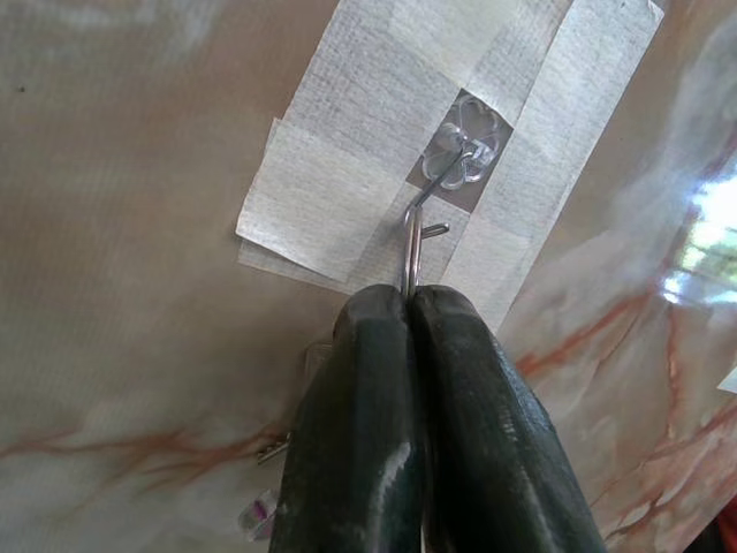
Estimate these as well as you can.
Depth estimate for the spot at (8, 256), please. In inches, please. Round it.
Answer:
3 inches
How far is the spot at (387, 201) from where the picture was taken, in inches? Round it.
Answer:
4 inches
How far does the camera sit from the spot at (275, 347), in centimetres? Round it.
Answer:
12 centimetres
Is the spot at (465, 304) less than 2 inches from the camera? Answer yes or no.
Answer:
no
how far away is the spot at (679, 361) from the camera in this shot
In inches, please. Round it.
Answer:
9 inches
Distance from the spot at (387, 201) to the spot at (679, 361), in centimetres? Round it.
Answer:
19 centimetres
